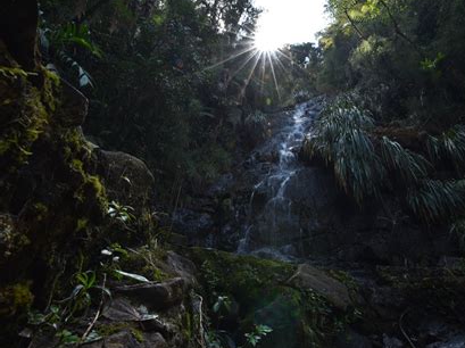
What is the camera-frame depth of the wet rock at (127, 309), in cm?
203.5
